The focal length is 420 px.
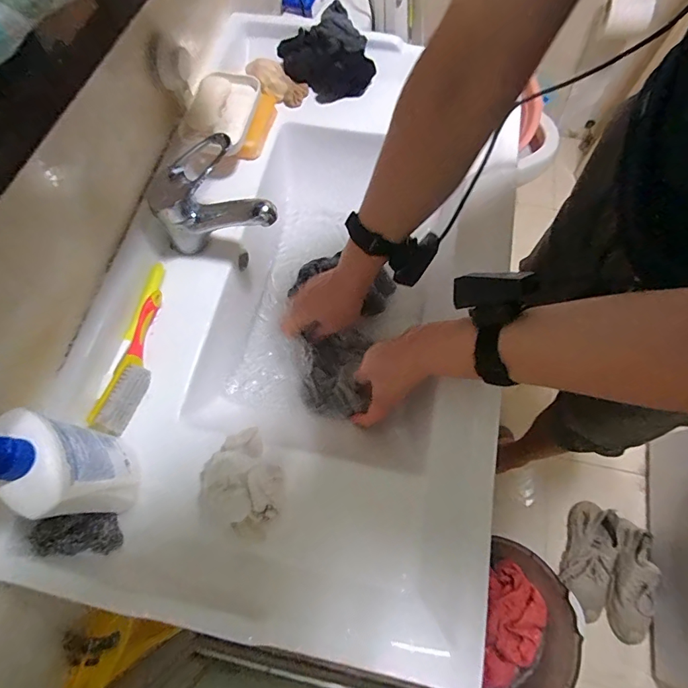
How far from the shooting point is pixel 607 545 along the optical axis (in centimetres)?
113.3

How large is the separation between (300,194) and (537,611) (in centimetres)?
113.1

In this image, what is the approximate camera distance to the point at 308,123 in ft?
2.167

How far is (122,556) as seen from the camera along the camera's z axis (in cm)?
39.6

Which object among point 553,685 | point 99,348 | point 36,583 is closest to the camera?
point 36,583

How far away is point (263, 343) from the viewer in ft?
2.065

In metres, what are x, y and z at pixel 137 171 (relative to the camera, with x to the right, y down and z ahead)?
(-0.263, -0.220, 0.520)

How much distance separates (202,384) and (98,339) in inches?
5.63

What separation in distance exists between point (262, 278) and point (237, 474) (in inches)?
14.04

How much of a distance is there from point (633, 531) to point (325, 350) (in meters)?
1.064

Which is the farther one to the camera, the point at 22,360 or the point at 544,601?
the point at 544,601

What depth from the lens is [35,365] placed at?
0.425 metres

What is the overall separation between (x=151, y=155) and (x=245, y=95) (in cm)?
15.4

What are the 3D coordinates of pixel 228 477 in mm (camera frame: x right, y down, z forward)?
(-113, 129, 406)

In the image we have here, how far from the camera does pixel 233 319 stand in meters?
0.638

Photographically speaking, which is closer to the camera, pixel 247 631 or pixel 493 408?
pixel 247 631

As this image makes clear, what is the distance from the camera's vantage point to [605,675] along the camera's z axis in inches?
44.20

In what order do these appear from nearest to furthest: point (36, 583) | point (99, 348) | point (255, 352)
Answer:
point (36, 583), point (99, 348), point (255, 352)

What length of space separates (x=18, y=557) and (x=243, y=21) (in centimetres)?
77.8

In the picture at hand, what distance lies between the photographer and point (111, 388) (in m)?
0.453

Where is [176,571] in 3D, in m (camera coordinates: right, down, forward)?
(-0.154, 0.208, 0.383)

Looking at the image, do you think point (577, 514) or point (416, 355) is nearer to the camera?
point (416, 355)

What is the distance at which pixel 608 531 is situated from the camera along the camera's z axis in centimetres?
115.0
